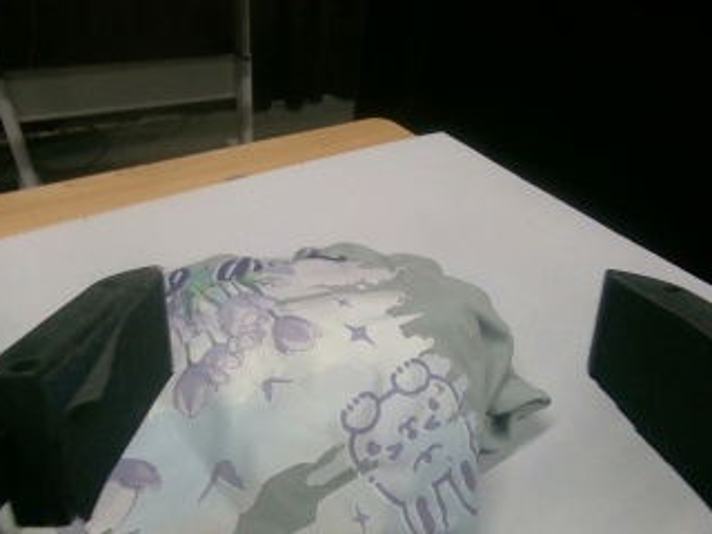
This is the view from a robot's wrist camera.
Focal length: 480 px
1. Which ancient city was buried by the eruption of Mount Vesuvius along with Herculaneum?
Pompeii was buried along with Herculaneum when Vesuvius erupted in AD 79.
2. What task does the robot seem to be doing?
It seems to be reaching for a crumpled, printed piece of fabric on a white surface, perhaps to pick it up or fold it.
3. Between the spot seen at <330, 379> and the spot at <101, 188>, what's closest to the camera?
spot seen at <330, 379>
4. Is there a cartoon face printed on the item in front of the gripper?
Yes, there is
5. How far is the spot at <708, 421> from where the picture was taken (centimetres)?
7.5
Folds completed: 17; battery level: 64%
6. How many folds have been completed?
17 folds
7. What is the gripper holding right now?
Nothing
